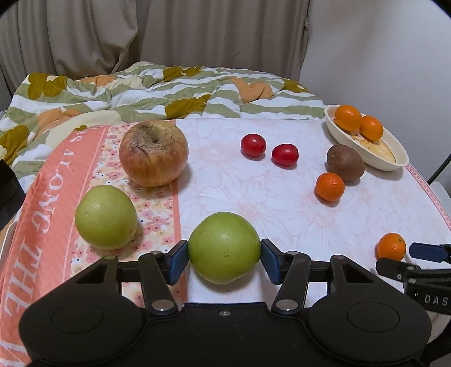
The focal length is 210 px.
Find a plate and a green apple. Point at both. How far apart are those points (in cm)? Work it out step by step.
Plate: at (390, 148), depth ≈ 34.4 cm
Green apple: at (224, 250), depth ≈ 12.8 cm
Difference in the image plane ≈ 38.5 cm
Depth difference = 34.4 - 12.8 = 21.6 cm
Total distance = √(difference in the image plane² + depth difference²) = √(38.5² + 21.6²) = 44.1 cm
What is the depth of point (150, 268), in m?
0.09
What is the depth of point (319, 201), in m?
0.23
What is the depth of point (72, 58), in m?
0.79
